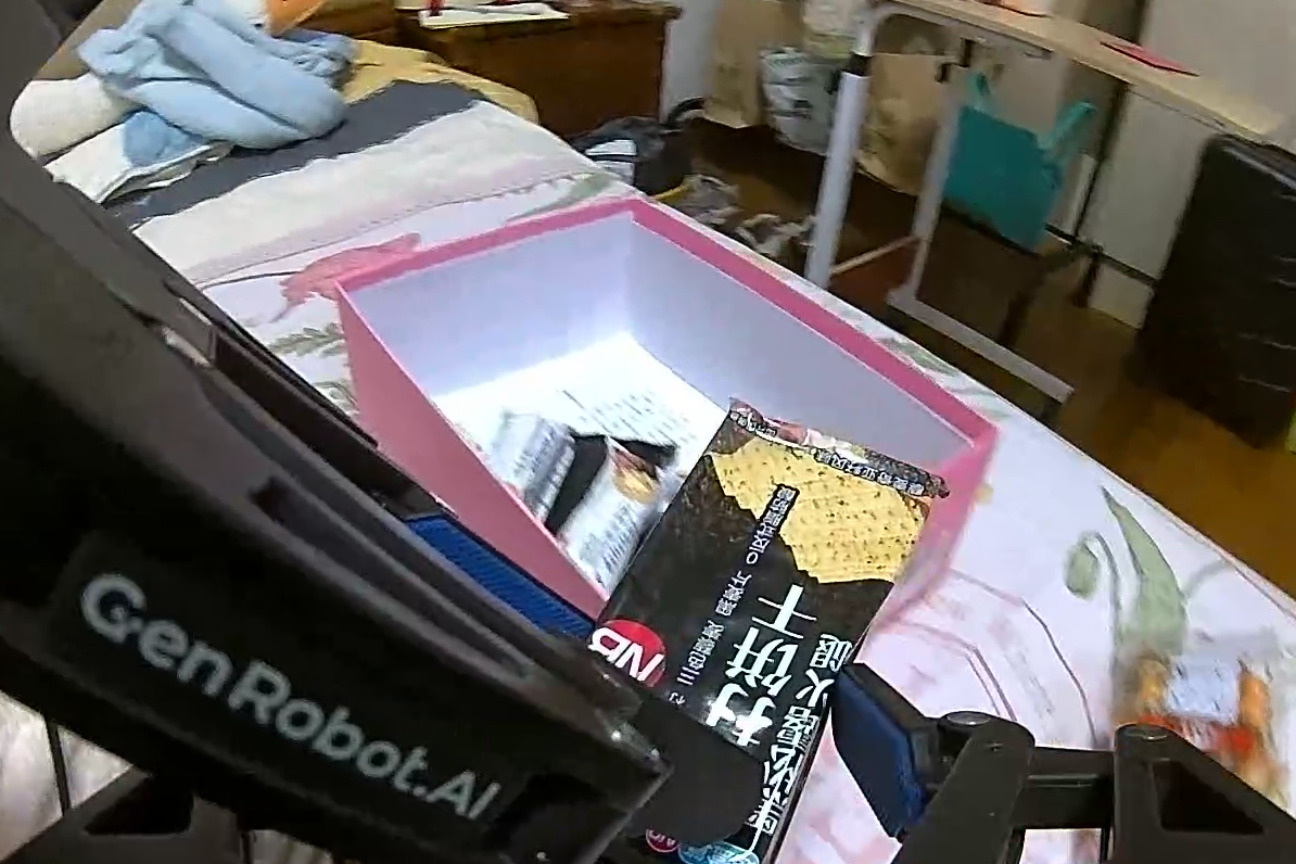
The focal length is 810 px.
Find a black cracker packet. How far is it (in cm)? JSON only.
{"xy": [774, 559], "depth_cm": 15.7}
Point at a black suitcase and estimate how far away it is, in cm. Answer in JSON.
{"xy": [1268, 250], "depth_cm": 111.0}
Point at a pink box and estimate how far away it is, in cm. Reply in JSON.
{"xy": [617, 299], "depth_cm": 54.8}
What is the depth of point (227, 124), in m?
0.793
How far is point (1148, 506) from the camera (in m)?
0.501
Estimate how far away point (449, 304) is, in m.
0.464
